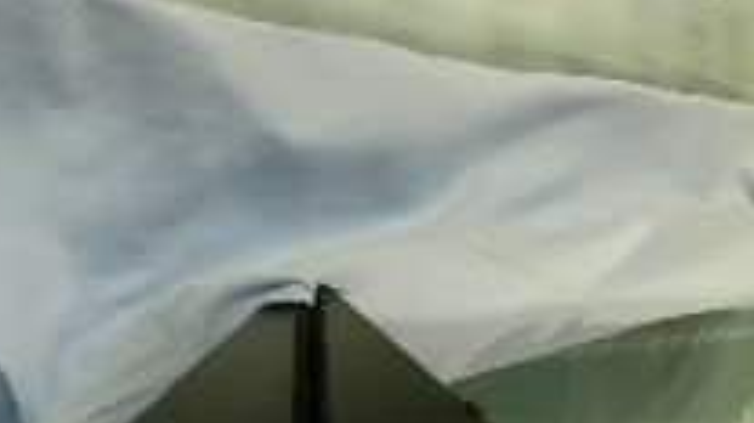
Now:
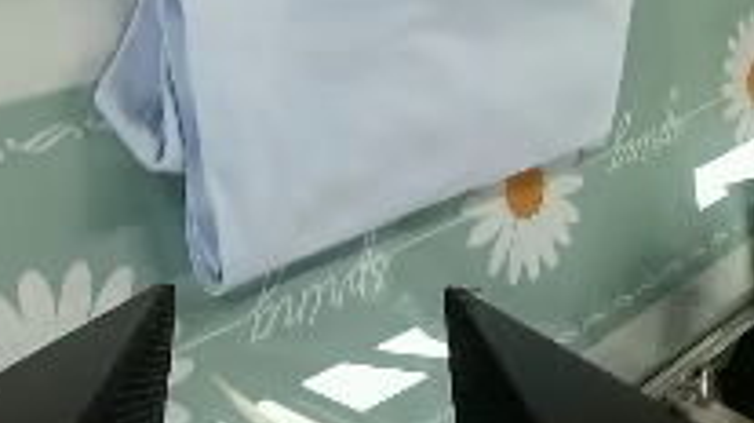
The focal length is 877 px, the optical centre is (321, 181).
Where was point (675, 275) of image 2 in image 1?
out of view
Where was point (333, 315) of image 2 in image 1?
out of view
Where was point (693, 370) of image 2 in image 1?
out of view
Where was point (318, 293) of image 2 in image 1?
out of view
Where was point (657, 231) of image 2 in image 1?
out of view
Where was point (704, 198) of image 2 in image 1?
out of view
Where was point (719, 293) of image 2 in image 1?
out of view
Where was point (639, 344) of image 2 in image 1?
out of view
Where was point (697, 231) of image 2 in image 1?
out of view
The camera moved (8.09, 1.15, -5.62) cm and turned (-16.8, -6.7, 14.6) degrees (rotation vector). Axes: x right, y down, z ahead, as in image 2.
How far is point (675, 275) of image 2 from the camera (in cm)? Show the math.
Same point in image 1: out of view, so can't triangulate
Estimated depth ≈ 66.9 cm
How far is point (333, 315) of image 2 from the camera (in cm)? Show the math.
Same point in image 1: out of view, so can't triangulate
Estimated depth ≈ 46.3 cm
